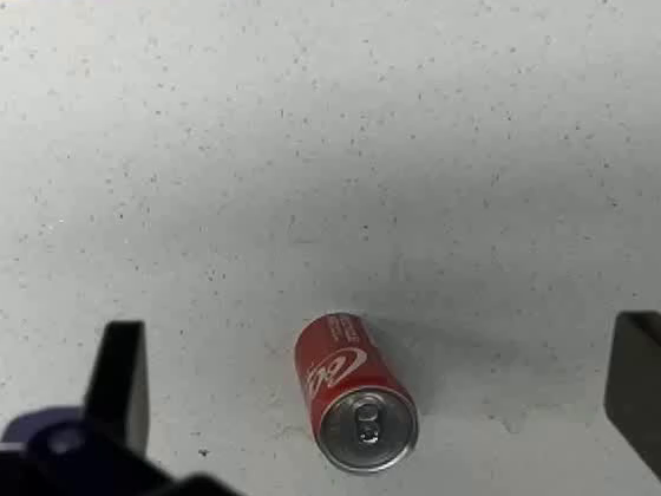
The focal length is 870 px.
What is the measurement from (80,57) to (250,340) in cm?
20.2

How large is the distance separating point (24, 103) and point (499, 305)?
316 mm

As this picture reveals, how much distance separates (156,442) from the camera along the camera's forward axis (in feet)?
1.828

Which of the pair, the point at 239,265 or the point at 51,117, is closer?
the point at 51,117

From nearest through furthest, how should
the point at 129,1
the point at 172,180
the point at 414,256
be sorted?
the point at 129,1
the point at 172,180
the point at 414,256

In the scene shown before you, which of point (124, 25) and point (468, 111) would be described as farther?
point (468, 111)

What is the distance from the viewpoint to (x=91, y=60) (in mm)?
478

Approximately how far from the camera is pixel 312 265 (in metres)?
0.537

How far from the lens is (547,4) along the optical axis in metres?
0.509

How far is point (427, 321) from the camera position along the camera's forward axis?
1.840ft

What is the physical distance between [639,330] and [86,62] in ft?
1.286

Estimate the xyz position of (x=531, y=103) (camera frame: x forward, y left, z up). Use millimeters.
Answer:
(526, -115, 84)

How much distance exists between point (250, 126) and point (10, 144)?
14.0cm

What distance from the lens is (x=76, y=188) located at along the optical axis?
0.498 meters

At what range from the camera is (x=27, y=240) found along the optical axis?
50.2 cm

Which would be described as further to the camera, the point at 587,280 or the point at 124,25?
the point at 587,280

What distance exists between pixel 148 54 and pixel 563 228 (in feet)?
0.893

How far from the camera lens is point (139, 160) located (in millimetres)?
499

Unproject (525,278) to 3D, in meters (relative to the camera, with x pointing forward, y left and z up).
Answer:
(0.562, -0.120, -0.019)

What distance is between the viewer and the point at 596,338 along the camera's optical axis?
583mm

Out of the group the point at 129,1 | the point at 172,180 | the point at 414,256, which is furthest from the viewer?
the point at 414,256

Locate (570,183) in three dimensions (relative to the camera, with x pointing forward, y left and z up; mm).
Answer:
(546, -142, 38)

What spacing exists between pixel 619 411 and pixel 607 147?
0.402 m
